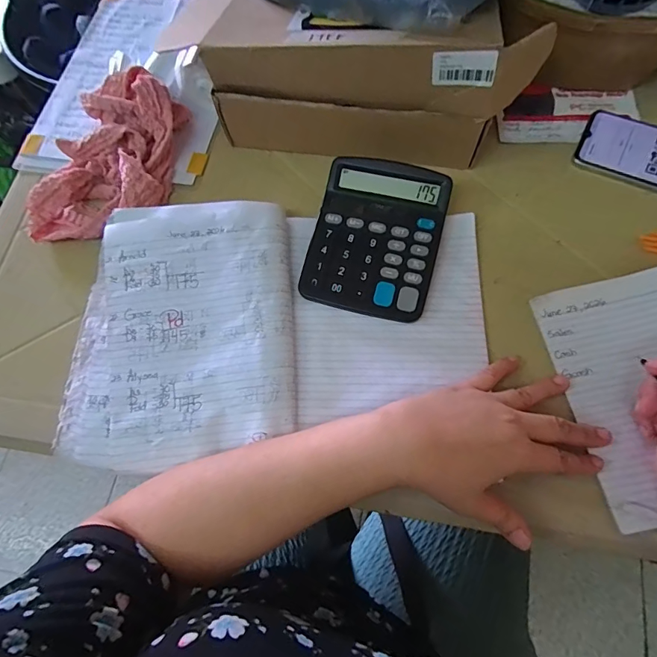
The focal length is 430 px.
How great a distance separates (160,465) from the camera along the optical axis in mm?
361

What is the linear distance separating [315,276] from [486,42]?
230 mm

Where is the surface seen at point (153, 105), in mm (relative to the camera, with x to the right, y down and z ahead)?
(-181, -230, 442)

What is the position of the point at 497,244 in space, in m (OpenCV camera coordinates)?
(0.166, -0.082, 0.420)

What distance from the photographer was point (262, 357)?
373mm

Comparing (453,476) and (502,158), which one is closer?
(453,476)

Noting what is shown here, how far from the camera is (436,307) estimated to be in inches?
15.53

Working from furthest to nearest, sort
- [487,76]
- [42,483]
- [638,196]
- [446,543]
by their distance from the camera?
[42,483] → [446,543] → [638,196] → [487,76]

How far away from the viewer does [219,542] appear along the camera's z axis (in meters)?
0.29

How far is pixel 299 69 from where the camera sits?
0.39 m

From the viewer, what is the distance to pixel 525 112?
0.47 meters

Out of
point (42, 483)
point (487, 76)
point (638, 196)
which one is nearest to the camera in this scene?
point (487, 76)

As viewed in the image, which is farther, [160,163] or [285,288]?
[160,163]

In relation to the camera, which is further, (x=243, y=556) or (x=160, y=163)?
(x=160, y=163)

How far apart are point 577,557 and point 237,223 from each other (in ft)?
3.33

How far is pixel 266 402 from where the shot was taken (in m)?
0.36

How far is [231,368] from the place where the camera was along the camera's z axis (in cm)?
37.1

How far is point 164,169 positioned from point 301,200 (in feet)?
0.49

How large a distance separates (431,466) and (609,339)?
207mm

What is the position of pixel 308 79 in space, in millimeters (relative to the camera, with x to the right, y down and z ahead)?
(-18, -230, 396)

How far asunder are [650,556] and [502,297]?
230 millimetres

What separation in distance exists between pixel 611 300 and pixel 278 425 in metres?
0.31

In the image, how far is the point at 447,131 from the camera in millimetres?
418
